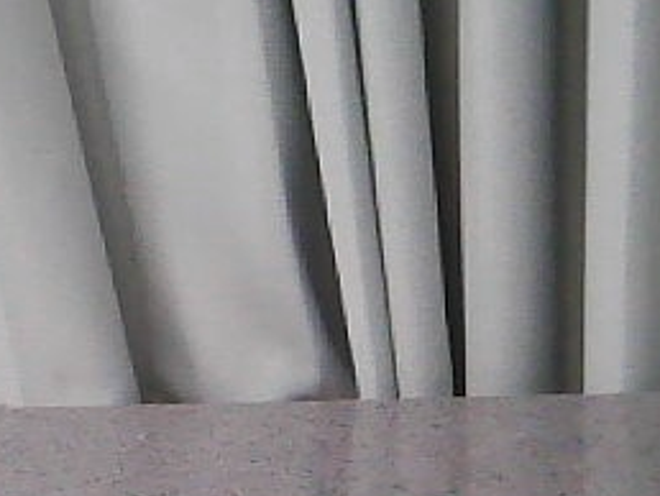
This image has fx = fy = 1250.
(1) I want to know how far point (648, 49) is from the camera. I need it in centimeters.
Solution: Its depth is about 61.2 centimeters.
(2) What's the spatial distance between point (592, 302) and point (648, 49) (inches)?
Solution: approx 5.0 inches
